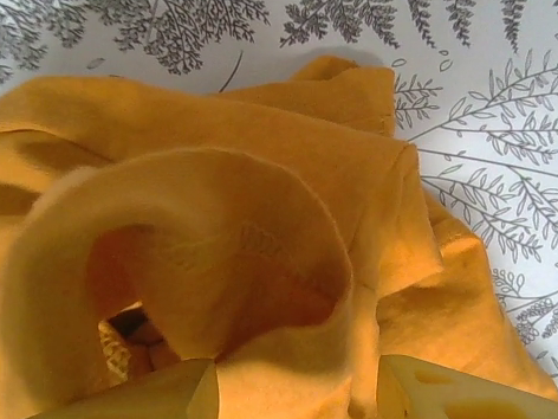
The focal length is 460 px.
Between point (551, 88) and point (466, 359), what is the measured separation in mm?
101

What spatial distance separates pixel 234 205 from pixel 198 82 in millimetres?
77

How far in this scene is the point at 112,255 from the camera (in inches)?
3.72

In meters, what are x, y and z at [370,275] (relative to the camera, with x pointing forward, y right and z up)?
(0.122, 0.024, -0.017)

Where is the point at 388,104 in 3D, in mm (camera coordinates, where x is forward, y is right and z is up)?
(144, 34, 33)

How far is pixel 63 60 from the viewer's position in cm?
15.3

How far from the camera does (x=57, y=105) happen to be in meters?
0.117

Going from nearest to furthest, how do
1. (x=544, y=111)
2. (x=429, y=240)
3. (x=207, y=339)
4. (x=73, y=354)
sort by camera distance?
1. (x=73, y=354)
2. (x=207, y=339)
3. (x=429, y=240)
4. (x=544, y=111)

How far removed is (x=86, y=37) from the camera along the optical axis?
0.499ft

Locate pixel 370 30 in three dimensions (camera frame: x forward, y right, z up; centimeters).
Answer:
(15.6, 3.1, 6.2)

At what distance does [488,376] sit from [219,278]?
0.345 feet

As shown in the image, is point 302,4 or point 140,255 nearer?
point 140,255

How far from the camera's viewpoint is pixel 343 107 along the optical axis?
14.1cm

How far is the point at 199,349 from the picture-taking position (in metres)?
0.107

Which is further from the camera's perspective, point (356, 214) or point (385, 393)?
point (356, 214)

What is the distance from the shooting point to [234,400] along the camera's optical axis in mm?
103

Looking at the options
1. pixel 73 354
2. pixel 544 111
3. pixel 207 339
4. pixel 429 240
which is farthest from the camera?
pixel 544 111

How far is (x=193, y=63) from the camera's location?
0.155 meters

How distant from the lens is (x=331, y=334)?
0.098 m

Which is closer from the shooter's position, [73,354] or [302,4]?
[73,354]

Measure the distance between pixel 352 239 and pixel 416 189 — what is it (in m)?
0.024

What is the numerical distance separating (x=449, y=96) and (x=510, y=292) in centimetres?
7.8
